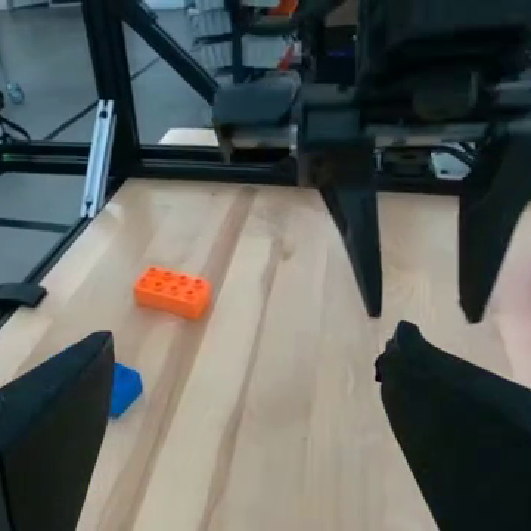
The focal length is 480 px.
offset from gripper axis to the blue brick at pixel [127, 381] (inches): 2.4 to the left; 5.4 down
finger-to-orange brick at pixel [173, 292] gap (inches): 11.9
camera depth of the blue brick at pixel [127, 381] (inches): 13.3
